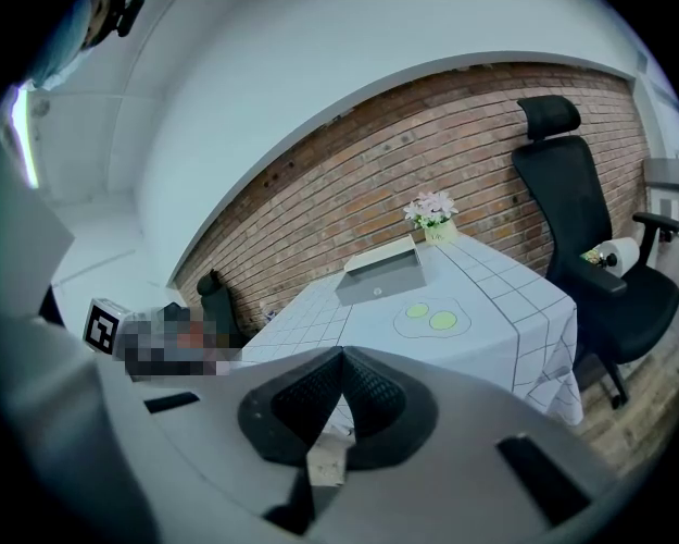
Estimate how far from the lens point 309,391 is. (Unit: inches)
2.7
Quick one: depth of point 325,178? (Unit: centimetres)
72.7
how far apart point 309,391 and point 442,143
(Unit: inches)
34.2
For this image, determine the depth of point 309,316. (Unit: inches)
20.6
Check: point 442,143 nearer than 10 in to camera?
no
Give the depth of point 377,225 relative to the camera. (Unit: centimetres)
73.7
